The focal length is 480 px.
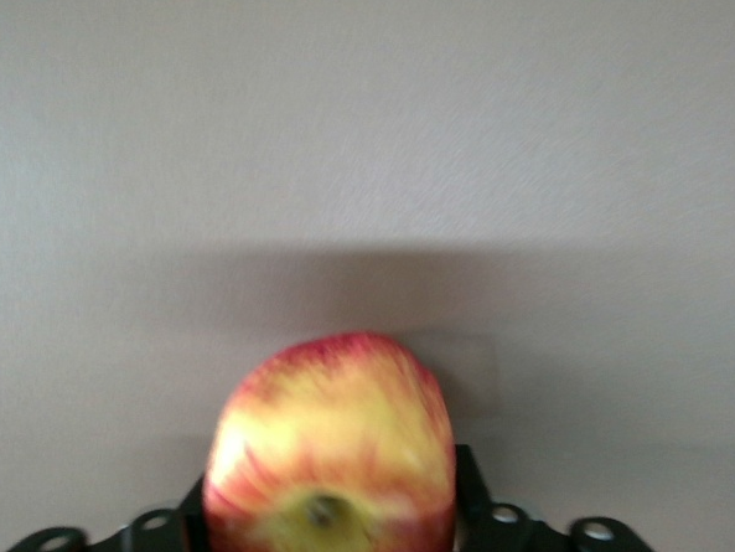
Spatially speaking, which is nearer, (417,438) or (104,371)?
(417,438)

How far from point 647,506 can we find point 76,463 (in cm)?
20.6

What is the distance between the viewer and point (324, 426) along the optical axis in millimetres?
116

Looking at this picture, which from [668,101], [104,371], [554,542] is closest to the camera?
[554,542]

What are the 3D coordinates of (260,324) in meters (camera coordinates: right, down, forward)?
(-0.037, 0.017, 0.168)

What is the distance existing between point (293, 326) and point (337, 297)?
19mm

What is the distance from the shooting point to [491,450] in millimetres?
164

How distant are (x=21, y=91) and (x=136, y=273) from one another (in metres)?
0.074

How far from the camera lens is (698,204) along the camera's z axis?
0.496 ft

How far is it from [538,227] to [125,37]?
0.152 m

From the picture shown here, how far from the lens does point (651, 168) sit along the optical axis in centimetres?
15.2

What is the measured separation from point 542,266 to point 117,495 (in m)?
0.175

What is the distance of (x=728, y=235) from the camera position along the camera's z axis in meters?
0.151

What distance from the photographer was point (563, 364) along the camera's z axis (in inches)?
6.27

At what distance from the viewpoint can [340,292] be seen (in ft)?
0.538

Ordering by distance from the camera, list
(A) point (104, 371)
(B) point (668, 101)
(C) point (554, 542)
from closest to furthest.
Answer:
(C) point (554, 542)
(B) point (668, 101)
(A) point (104, 371)

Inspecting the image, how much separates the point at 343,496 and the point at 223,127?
0.399ft

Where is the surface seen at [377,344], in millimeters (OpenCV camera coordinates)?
(3, 21, 146)

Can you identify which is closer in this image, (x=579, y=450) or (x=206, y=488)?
(x=206, y=488)

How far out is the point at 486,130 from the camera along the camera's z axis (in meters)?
0.155

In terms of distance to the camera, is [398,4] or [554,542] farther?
[398,4]

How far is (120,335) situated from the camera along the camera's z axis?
0.565ft

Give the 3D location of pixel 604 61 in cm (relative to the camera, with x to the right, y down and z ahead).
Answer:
(7.5, -6.8, 15.0)
